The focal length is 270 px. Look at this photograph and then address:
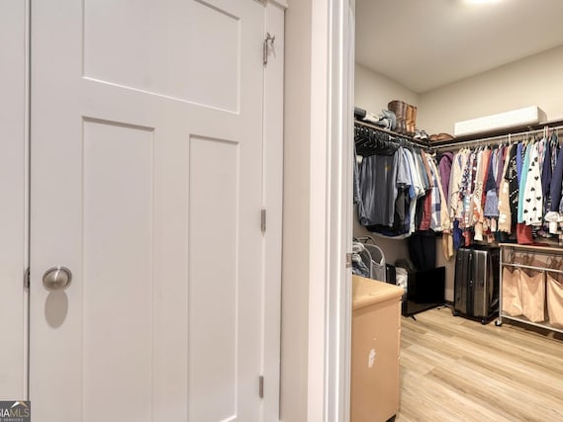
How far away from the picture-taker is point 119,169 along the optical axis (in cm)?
86

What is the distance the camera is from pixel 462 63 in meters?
2.78

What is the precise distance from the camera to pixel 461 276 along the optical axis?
9.09 feet

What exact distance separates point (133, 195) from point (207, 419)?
0.90m

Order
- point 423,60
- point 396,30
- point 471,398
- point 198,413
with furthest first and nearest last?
point 423,60 → point 396,30 → point 471,398 → point 198,413

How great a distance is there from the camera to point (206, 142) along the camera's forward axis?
1029 mm

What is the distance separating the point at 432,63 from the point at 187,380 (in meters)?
3.40

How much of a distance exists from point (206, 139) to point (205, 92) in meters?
0.18

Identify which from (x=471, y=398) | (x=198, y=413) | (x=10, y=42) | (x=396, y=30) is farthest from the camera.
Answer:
(x=396, y=30)

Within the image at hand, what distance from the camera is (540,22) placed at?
7.05 feet

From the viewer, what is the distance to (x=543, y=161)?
2334 mm

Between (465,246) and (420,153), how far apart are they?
3.66 feet

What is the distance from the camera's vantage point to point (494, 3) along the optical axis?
1.94 meters

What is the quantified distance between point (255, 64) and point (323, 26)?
0.99ft

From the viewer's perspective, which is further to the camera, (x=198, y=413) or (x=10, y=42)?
(x=198, y=413)

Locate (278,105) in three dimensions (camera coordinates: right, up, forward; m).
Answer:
(-0.01, 0.47, 1.21)

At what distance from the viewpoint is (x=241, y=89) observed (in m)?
1.10

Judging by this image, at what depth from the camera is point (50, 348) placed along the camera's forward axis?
2.54 feet

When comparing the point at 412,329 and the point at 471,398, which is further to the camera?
the point at 412,329

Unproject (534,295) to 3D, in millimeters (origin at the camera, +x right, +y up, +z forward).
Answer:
(2317, -778, 2446)

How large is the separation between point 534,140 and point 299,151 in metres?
2.66

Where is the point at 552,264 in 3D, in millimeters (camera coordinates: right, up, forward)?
(2513, -495, 2478)

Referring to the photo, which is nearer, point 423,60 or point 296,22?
point 296,22
